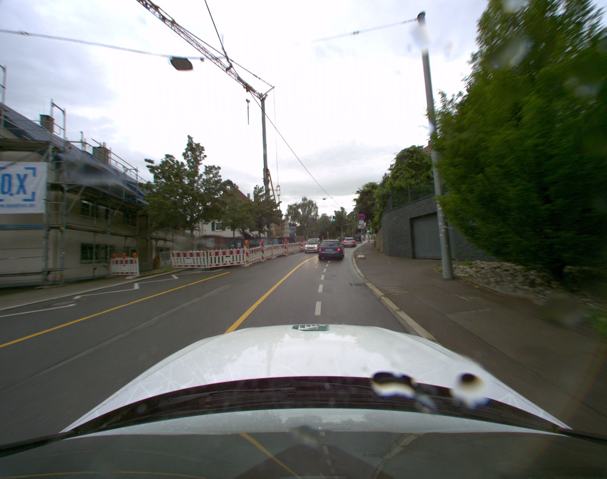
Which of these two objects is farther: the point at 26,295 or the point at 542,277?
the point at 26,295

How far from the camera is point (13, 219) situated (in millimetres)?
11539

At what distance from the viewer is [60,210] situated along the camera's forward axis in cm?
1221

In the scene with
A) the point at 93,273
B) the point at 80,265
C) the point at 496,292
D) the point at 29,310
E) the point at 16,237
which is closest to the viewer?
the point at 496,292

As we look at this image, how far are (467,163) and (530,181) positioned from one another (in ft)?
3.58

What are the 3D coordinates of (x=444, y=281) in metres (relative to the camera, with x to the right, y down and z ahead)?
(3.90, 1.21, 6.46)

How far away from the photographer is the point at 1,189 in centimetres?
1035

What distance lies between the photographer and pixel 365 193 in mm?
24716

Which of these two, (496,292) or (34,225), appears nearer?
(496,292)

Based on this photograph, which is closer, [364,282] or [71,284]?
[364,282]

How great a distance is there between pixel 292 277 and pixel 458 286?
5423 millimetres

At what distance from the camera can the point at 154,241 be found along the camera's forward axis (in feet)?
64.3

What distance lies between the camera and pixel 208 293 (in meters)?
6.56

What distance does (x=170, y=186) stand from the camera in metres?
13.4

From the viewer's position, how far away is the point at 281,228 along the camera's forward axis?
3248 centimetres

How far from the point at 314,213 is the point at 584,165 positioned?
53232 millimetres

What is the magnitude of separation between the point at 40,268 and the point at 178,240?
37.9 feet

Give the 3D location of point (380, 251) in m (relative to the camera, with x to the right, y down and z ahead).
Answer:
(6.01, 1.12, 18.72)

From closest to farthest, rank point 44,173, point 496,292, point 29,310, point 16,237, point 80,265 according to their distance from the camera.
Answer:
point 496,292
point 29,310
point 44,173
point 16,237
point 80,265

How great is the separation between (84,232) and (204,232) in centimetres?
2331

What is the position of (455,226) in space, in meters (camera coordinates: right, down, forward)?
(3.60, -0.29, 5.53)

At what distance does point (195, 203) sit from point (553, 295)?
15.4 metres

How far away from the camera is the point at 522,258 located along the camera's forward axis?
471 cm
